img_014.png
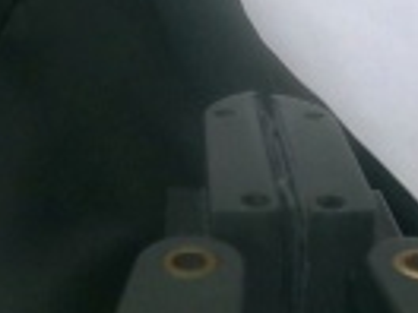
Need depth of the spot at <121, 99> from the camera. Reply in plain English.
As far as I can tell, the spot at <121, 99> is 15.3 centimetres from the camera.
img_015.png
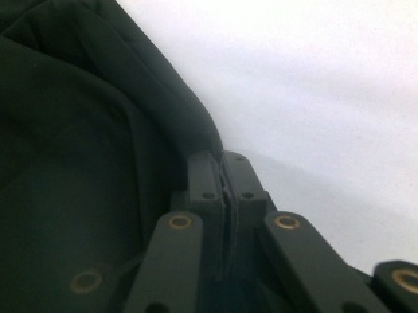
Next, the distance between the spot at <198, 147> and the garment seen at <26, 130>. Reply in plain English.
The distance of the spot at <198, 147> from the garment seen at <26, 130> is about 9.2 centimetres.
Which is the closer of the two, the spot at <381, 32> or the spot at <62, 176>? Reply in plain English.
Between the spot at <62, 176> and the spot at <381, 32>, the nearer to the camera turns out to be the spot at <62, 176>.
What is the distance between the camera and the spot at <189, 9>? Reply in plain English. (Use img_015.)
Measured from the camera, the spot at <189, 9> is 15.9 centimetres away.
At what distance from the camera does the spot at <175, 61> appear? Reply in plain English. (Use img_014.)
The estimated depth of the spot at <175, 61> from the camera is 15.9 centimetres.
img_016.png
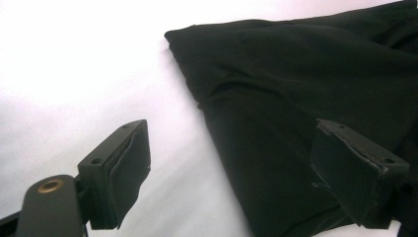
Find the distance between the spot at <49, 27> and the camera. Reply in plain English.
Looking through the camera, the spot at <49, 27> is about 19.6 centimetres away.
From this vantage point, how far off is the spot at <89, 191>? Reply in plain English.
The distance between the camera and the spot at <89, 191> comes out to 6.4 centimetres.
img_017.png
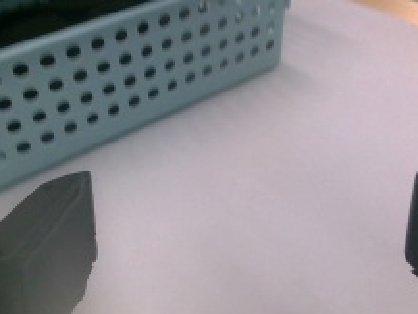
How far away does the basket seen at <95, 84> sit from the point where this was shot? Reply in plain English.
From the viewpoint of this photo, the basket seen at <95, 84> is 25.3 centimetres away.
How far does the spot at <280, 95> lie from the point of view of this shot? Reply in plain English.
The camera depth at the spot at <280, 95> is 31.6 centimetres.
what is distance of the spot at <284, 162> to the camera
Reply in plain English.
The spot at <284, 162> has a depth from the camera of 26.1 centimetres.
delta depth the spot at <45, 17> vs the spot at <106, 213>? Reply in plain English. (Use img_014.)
Seen from the camera, the spot at <45, 17> lies further off than the spot at <106, 213> by about 3.0 centimetres.
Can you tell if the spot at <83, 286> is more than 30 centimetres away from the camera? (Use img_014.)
No.
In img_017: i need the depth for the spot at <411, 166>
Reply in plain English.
Relative to the camera, the spot at <411, 166> sits at a depth of 24.9 centimetres.
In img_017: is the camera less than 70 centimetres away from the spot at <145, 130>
Yes.
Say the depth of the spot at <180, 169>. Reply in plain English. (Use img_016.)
The spot at <180, 169> is at a depth of 15.1 centimetres.
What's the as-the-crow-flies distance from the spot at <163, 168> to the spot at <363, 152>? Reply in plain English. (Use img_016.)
A straight line from the spot at <163, 168> to the spot at <363, 152> would be 11.7 centimetres long.
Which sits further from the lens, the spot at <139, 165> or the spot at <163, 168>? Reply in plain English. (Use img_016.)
Of the spot at <163, 168> and the spot at <139, 165>, the one sitting further away is the spot at <163, 168>.
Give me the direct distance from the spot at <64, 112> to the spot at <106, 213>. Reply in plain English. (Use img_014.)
Taking depth into account, the spot at <64, 112> and the spot at <106, 213> are 3.1 centimetres apart.
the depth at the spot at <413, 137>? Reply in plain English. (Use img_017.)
From the lens, the spot at <413, 137> is about 26.8 centimetres away.
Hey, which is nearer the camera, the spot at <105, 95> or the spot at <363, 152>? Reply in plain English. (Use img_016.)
Of the spot at <105, 95> and the spot at <363, 152>, nearest the camera position is the spot at <363, 152>.
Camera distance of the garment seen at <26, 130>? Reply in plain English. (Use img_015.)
The depth of the garment seen at <26, 130> is 14.3 centimetres.
